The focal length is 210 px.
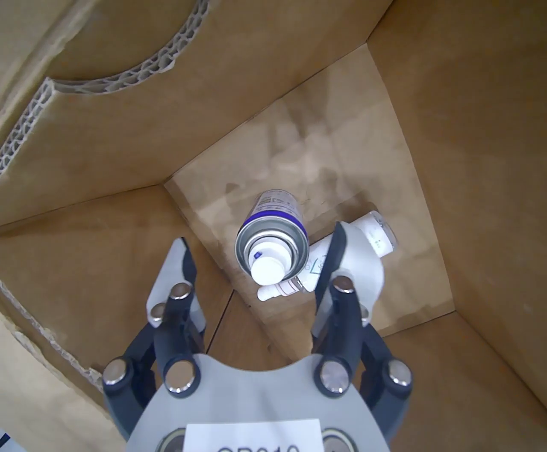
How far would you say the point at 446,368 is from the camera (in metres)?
0.183

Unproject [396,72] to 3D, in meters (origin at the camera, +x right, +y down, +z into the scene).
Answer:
(0.090, -0.108, 0.137)

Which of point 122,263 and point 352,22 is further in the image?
point 122,263

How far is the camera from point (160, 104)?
0.088 meters

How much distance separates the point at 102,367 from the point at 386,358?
0.137m

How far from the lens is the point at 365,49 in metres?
0.156

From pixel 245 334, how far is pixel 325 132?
0.727 feet

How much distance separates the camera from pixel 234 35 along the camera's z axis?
7.2cm

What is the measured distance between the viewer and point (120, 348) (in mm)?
116

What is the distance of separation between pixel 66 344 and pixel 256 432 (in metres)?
0.108

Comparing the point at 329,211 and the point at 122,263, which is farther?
the point at 329,211

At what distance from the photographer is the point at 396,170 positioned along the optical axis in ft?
0.615

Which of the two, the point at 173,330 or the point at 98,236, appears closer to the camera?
the point at 173,330

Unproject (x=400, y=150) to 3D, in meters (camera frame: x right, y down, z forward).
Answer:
(0.117, -0.066, 0.180)

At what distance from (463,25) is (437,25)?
1.6 centimetres

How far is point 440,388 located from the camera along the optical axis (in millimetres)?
172

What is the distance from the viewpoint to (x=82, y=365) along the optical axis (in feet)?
0.317
